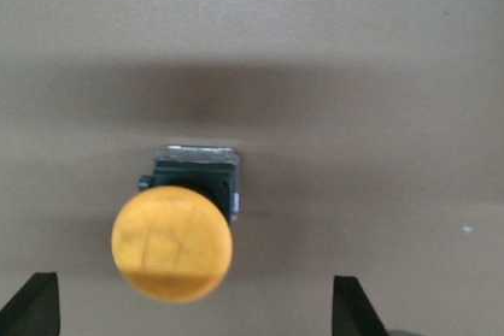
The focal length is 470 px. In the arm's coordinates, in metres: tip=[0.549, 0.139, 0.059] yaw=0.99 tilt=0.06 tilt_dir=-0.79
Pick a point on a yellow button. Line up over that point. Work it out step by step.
Yellow button: pixel (173, 243)
Going straight down, the gripper lands at: (200, 288)
Gap right in the image ≈ -0.007 m
Gap up in the image ≈ 0.024 m
Image right, in the arm's axes = (cos(yaw), sin(yaw)) = (cos(0.99), sin(0.99)) = (0.549, 0.836)
Image up, in the arm's axes = (-sin(yaw), cos(yaw)) = (-0.836, 0.549)
Move = gap right * image right + gap up * image up = -0.007 * (0.549, 0.836) + 0.024 * (-0.836, 0.549) = (-0.024, 0.007) m
New position = tip + move = (0.549, 0.139) + (-0.024, 0.007) = (0.525, 0.146) m
Distance to move = sqrt((-0.024)^2 + 0.007^2) = 0.025 m
Already lined up (within 0.02 m)? 0.025 >= 0.02, so no
